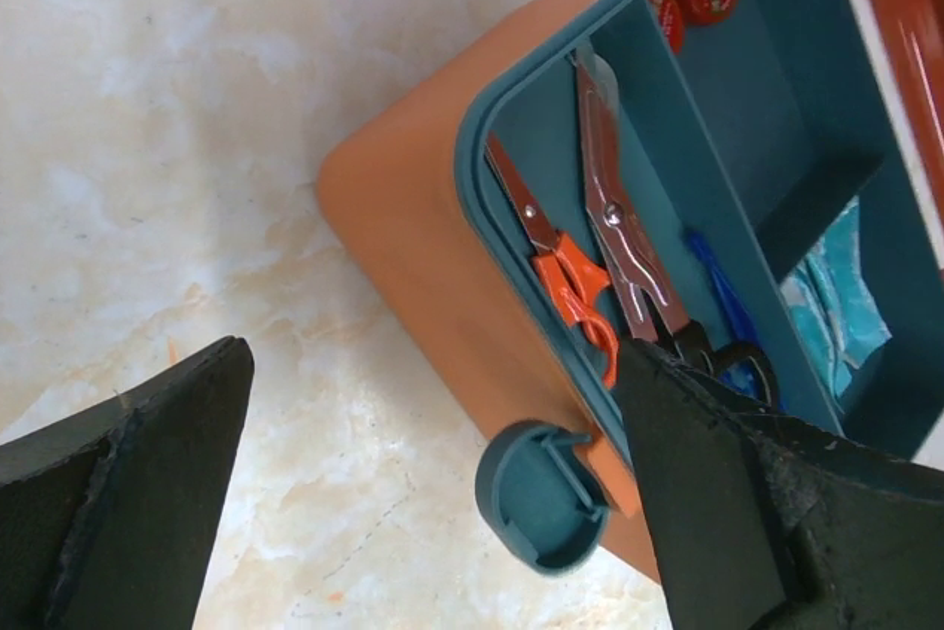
Determine whether the lid at column 539, row 496 lies to the right or left of the gripper in image coordinates. -> Right.
Which way, up or down in the image, would the lid at column 539, row 496 have to slide to end up at the teal compartment tray at column 760, row 142? -> Up.
The teal compartment tray at column 760, row 142 is the target. Which way does the lid at column 539, row 496 have to move in the image to reach it, right or left? -> Right.
